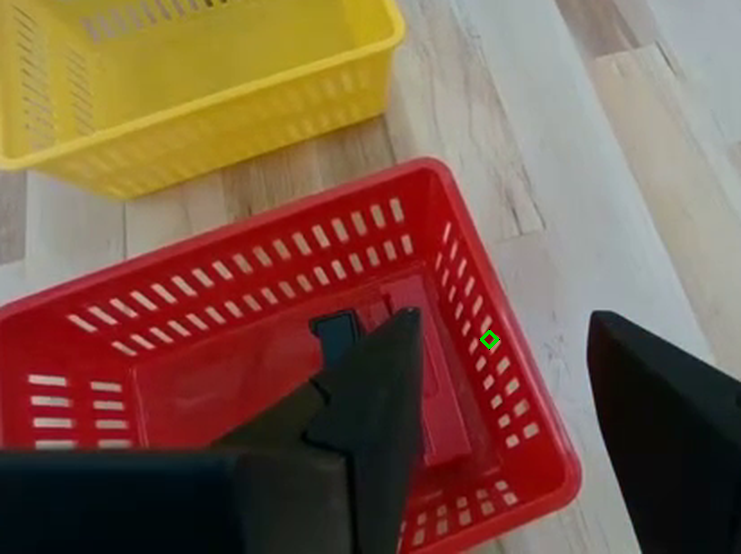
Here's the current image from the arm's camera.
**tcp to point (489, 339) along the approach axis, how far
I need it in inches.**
2.7 inches

